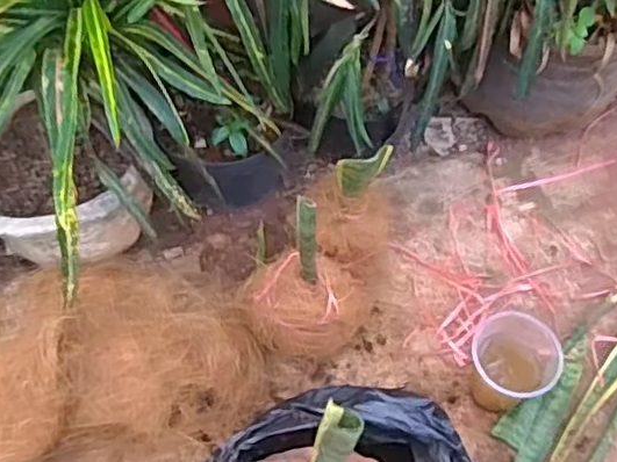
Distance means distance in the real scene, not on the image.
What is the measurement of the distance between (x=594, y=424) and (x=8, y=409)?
0.62 meters

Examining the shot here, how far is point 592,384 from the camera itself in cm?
79.1

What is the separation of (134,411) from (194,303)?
134 mm

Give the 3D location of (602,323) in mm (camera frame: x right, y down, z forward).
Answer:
(361, 113, 841)

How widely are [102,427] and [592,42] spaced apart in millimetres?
695

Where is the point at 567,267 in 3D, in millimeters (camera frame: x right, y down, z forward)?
(332, 47, 879)

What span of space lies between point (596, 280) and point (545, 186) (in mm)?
152

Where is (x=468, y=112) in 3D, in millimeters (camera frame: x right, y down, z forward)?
(234, -174, 1005)

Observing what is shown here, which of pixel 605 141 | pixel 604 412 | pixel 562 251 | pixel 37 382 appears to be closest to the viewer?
pixel 37 382

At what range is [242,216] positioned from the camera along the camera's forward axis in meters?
0.91

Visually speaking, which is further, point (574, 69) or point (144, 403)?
point (574, 69)

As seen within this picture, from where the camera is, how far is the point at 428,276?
882 mm

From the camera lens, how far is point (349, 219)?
30.91 inches

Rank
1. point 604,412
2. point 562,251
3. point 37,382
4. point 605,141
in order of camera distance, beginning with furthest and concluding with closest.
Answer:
point 605,141 → point 562,251 → point 604,412 → point 37,382

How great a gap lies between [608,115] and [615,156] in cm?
6.5

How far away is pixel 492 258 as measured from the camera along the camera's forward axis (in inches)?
35.03

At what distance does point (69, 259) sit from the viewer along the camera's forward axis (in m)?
0.69

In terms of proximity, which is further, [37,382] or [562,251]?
[562,251]

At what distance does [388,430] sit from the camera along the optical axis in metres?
0.60

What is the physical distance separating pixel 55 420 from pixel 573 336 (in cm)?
59.1

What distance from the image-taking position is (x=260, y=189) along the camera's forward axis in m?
0.93

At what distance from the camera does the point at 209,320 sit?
76.1cm
